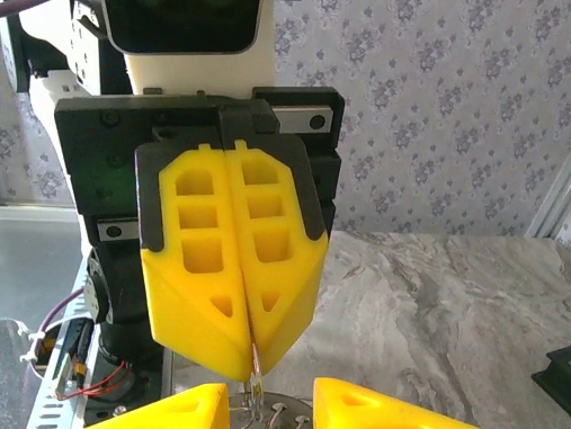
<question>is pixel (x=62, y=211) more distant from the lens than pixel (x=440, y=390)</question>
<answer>Yes</answer>
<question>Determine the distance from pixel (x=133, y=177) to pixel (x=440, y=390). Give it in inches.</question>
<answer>I get 18.4 in.</answer>
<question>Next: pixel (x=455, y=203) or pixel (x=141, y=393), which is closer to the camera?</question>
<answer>Pretty sure it's pixel (x=141, y=393).</answer>
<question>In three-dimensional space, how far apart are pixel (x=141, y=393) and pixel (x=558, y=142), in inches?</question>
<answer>Straight line: 32.1 in.</answer>
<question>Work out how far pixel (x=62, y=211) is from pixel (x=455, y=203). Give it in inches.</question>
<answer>Straight line: 27.5 in.</answer>
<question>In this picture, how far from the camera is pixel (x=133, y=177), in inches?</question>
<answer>6.1 in.</answer>
